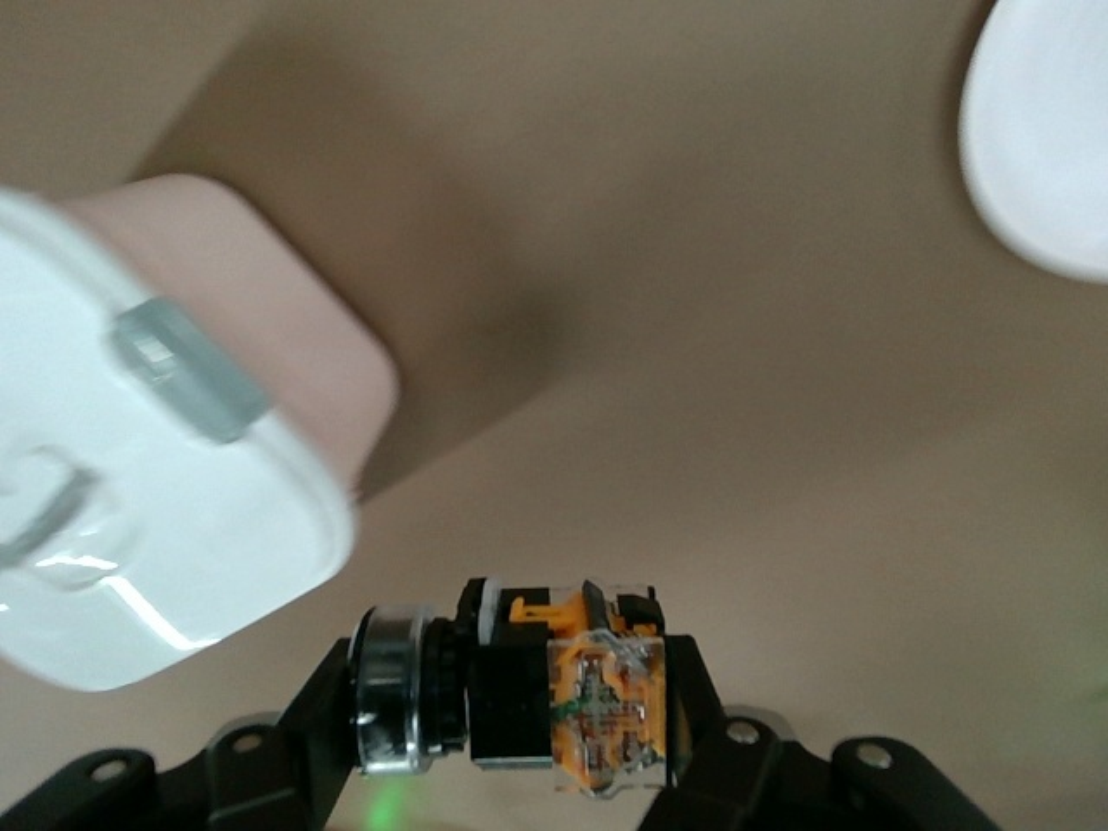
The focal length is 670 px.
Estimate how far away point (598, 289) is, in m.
0.390
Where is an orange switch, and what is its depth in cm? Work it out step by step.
Location: (563, 696)
Edge pixels: (574, 591), (633, 785)
Size in the image = sqrt((633 - 574)^2 + (785 - 591)^2) = 203 px
Real size: about 4.0 cm
Distance = focal length * real size / size in the image = 670 * 4.0 / 203 = 13.2 cm
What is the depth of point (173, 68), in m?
0.363
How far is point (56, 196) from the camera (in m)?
0.419
